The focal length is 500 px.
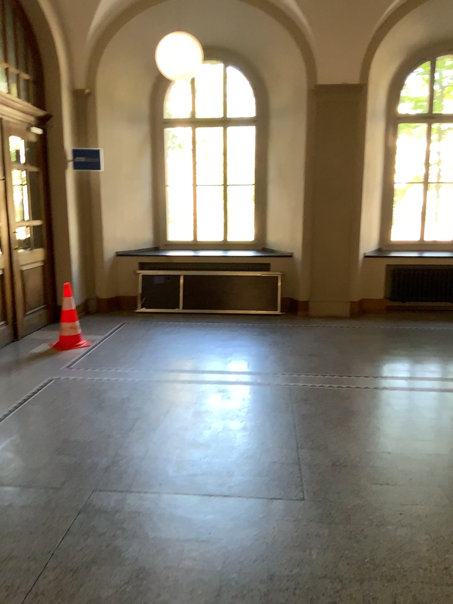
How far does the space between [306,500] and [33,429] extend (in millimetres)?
2040

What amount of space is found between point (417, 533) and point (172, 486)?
1.33 m

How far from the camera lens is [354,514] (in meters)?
2.65

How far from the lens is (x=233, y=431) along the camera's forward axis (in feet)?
11.9

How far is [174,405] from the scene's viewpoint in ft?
13.4

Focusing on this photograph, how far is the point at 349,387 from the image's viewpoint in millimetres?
4512

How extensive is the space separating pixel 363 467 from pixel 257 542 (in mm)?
1001

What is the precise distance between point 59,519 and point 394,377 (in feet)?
10.8

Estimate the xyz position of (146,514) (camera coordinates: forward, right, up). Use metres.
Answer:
(2.64, -0.42, -1.15)

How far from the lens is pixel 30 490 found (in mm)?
2867

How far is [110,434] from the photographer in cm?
357

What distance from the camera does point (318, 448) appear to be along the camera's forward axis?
337 cm

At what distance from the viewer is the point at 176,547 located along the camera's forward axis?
2.39 meters

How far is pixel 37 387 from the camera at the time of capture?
4.46m

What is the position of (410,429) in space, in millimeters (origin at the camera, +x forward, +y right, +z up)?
(3660, 1348, -977)

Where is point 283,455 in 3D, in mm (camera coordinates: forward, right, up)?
(3277, 376, -1044)
